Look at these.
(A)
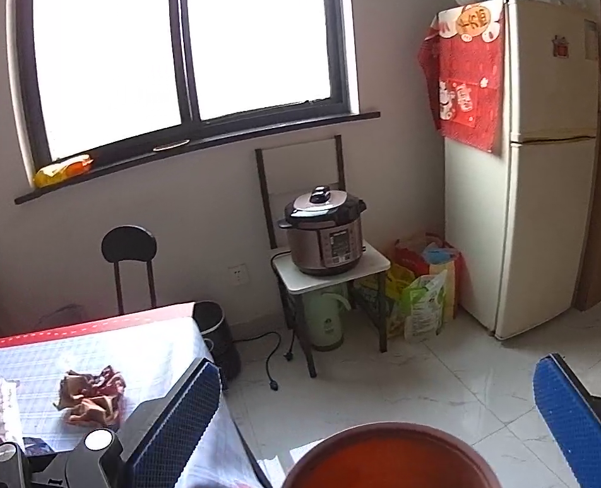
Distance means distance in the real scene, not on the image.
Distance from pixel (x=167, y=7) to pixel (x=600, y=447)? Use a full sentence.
Pixel (x=167, y=7) lies at a distance from pixel (x=600, y=447) of about 174 cm.
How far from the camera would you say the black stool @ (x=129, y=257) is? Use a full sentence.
The camera's distance to the black stool @ (x=129, y=257) comes out to 120 cm.
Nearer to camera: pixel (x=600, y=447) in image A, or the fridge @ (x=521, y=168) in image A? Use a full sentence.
Between pixel (x=600, y=447) in image A and the fridge @ (x=521, y=168) in image A, the one closer to the camera is pixel (x=600, y=447) in image A.
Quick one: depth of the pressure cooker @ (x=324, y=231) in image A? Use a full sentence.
The distance between the lens and the pressure cooker @ (x=324, y=231) in image A is 128 cm.
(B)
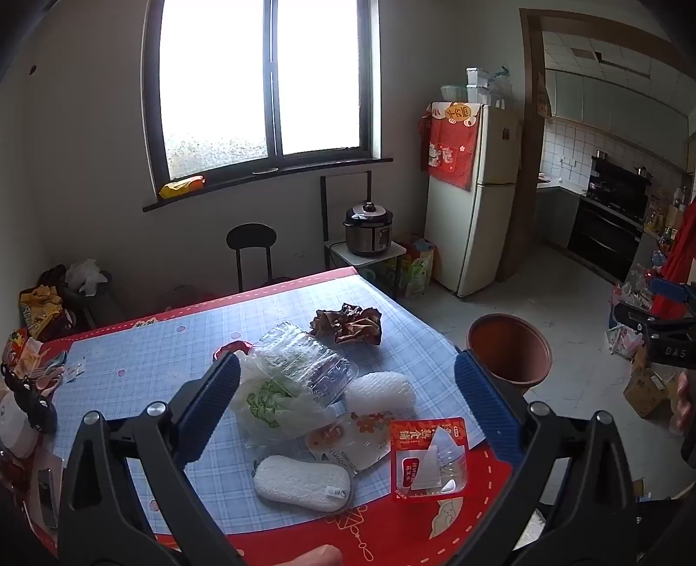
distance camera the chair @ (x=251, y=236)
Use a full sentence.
The estimated depth of the chair @ (x=251, y=236) from the camera is 116 cm.
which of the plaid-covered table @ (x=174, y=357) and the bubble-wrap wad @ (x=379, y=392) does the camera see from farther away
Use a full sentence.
Comparing how far the plaid-covered table @ (x=174, y=357) and the bubble-wrap wad @ (x=379, y=392) are from the camera, the farther is the plaid-covered table.
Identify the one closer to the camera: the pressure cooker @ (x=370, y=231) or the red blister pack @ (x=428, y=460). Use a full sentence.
Of the two, the pressure cooker @ (x=370, y=231) and the red blister pack @ (x=428, y=460), the one nearest the camera is the red blister pack.
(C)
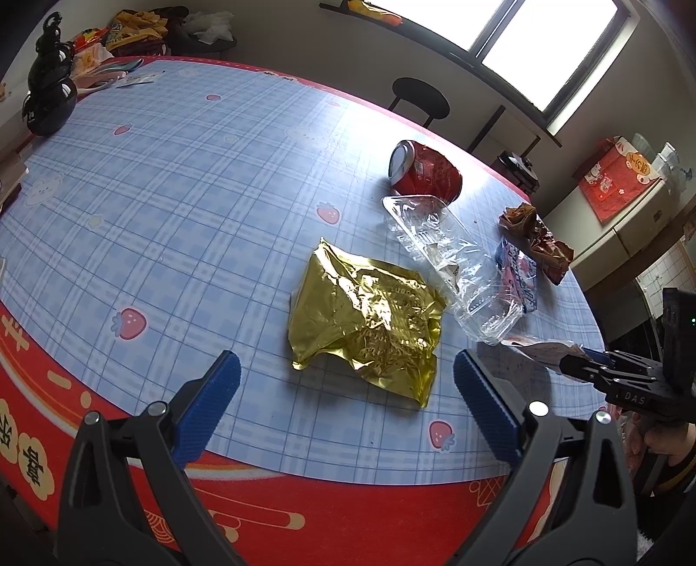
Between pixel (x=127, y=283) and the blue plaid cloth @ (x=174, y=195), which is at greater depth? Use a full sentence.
In this photo, of pixel (x=127, y=283) and the blue plaid cloth @ (x=174, y=195), the more distant one is the blue plaid cloth @ (x=174, y=195).
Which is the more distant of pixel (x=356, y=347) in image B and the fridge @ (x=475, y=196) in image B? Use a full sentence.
Comparing how far pixel (x=356, y=347) in image B and the fridge @ (x=475, y=196) in image B are from the camera, the farther is the fridge @ (x=475, y=196) in image B.
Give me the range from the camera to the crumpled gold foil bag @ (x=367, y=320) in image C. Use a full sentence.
The scene depth at the crumpled gold foil bag @ (x=367, y=320) in image C is 19 cm.
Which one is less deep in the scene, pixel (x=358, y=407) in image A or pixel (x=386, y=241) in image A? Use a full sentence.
Measured from the camera, the closer of pixel (x=358, y=407) in image A and pixel (x=386, y=241) in image A is pixel (x=358, y=407) in image A.
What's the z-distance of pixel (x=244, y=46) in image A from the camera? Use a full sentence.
Relative to the camera, pixel (x=244, y=46) in image A sits at a depth of 148 cm.
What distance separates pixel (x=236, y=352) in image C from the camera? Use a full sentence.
Seen from the camera, pixel (x=236, y=352) in image C lies at a depth of 17 cm.
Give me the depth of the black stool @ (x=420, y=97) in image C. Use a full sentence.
The camera is separated from the black stool @ (x=420, y=97) in image C by 84 cm.
